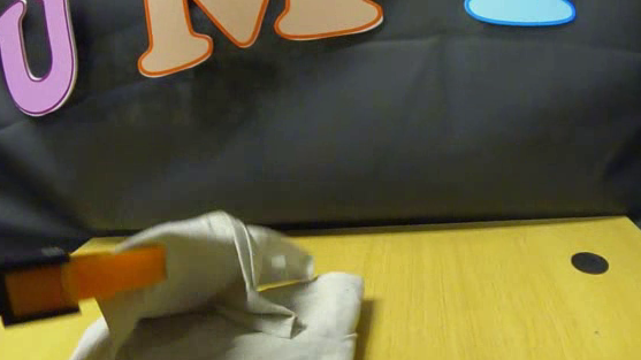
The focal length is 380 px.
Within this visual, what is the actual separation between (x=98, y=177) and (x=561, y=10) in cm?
81.3

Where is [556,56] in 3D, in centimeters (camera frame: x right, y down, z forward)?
(30.9, -20.9, 40.9)

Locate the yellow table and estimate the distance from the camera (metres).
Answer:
(511, 320), 0.347 metres

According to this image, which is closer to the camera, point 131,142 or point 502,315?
point 502,315

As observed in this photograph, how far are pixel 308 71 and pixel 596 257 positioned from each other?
1.671 ft

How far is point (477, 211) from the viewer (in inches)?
21.31

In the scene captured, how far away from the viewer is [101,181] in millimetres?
619

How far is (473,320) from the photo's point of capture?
0.361 metres

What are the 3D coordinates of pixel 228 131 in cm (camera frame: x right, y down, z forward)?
(-13.9, -8.5, 54.4)

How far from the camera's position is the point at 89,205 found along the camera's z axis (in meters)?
0.644

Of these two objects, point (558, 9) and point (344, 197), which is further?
point (344, 197)

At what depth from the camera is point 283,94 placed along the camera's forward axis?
50.8 cm

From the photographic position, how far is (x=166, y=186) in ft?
1.998

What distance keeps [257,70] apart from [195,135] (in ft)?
0.492

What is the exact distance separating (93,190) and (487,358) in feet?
2.379

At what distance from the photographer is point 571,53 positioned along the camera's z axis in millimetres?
399

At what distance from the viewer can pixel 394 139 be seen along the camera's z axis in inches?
20.13
